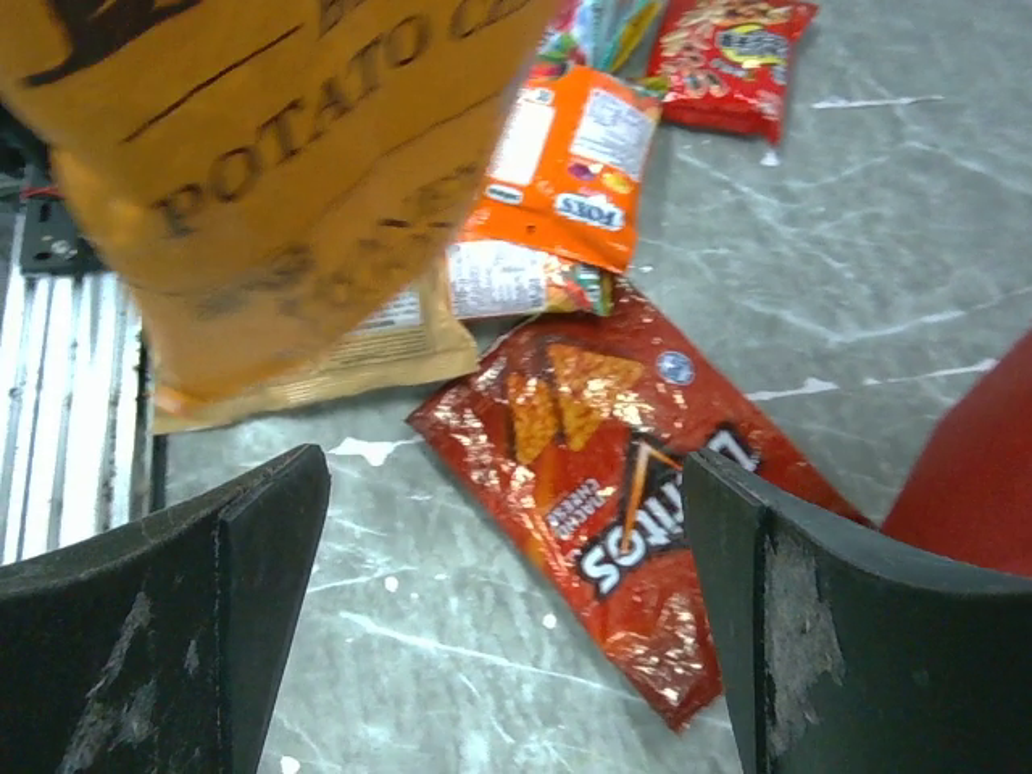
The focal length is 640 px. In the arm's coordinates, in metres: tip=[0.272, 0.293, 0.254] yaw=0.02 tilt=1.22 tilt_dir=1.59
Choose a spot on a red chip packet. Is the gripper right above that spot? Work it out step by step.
Red chip packet: at (578, 418)
Going straight down, the gripper lands at: (513, 544)
Offset right in the image ~ 0.037 m
Offset up in the image ~ 0.073 m
Image right, in the arm's axes = (cos(yaw), sin(yaw)) = (cos(0.02), sin(0.02)) = (1.000, 0.020)
Image up, in the arm's axes = (-sin(yaw), cos(yaw)) = (-0.020, 1.000)
Move = offset right * image right + offset up * image up = 0.037 * (1.000, 0.020) + 0.073 * (-0.020, 1.000) = (0.036, 0.074) m
Target = tip + move = (0.272, 0.293) + (0.036, 0.074) = (0.308, 0.367) m
Distance to move = sqrt(0.036**2 + 0.074**2) = 0.082 m
Lined up (within 0.02 m)? 0.082 >= 0.02, so no
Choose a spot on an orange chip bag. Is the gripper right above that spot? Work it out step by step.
Orange chip bag: at (568, 165)
Going straight down, the gripper lands at: (513, 544)
Offset right in the image ~ 0.031 m
Offset up in the image ~ 0.231 m
Image right, in the arm's axes = (cos(yaw), sin(yaw)) = (cos(0.02), sin(0.02)) = (1.000, 0.020)
Image up, in the arm's axes = (-sin(yaw), cos(yaw)) = (-0.020, 1.000)
Move = offset right * image right + offset up * image up = 0.031 * (1.000, 0.020) + 0.231 * (-0.020, 1.000) = (0.026, 0.232) m
Target = tip + move = (0.272, 0.293) + (0.026, 0.232) = (0.298, 0.525) m
Distance to move = sqrt(0.026**2 + 0.232**2) = 0.233 m
Lined up (within 0.02 m)? 0.233 >= 0.02, so no
